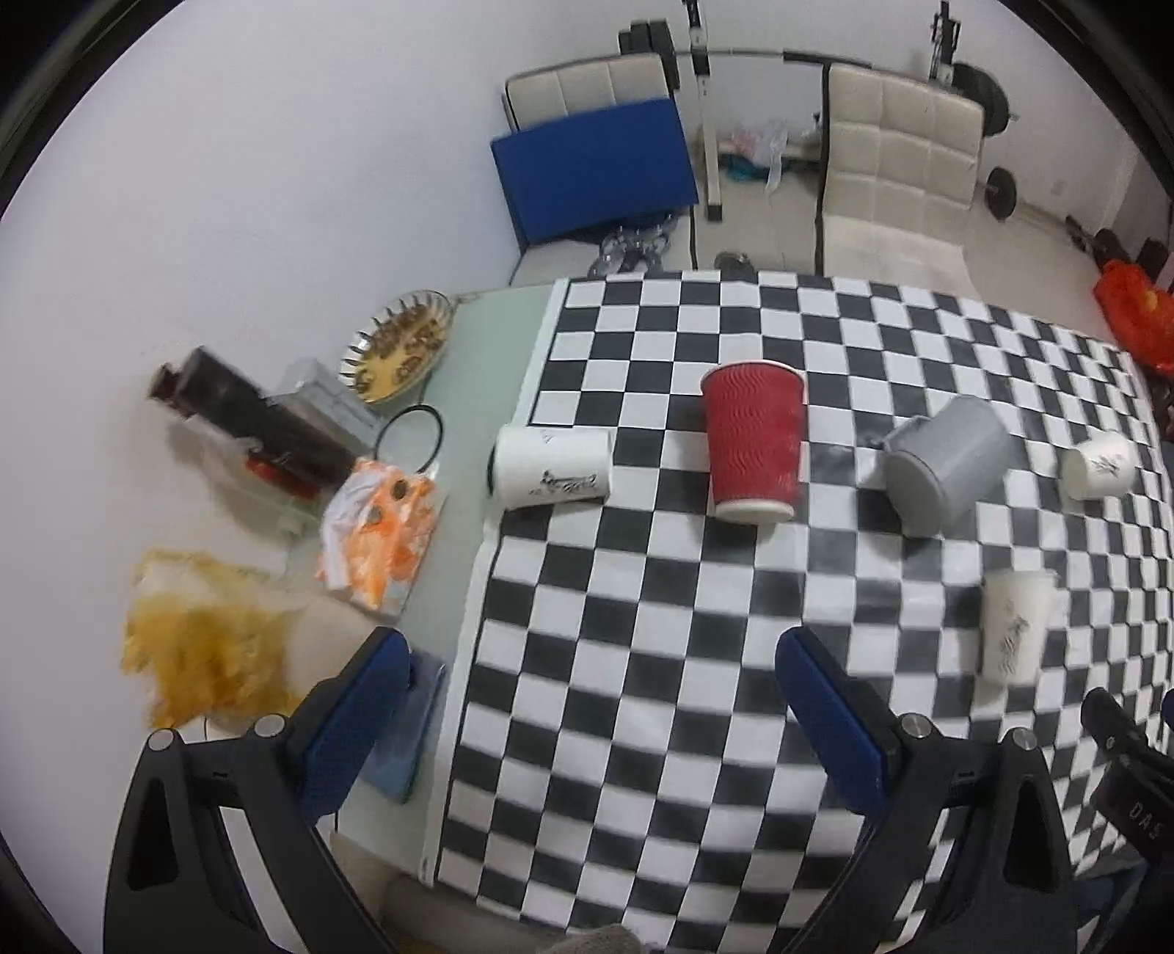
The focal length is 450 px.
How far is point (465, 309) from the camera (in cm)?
54.7
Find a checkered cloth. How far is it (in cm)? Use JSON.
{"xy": [633, 773], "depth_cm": 30.9}
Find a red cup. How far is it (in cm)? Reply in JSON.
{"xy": [756, 412], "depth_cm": 31.5}
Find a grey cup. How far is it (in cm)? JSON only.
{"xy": [943, 461], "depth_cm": 25.7}
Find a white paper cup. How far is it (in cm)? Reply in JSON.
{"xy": [536, 465], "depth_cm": 35.8}
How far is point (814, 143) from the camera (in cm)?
135.5
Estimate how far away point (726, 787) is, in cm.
28.7
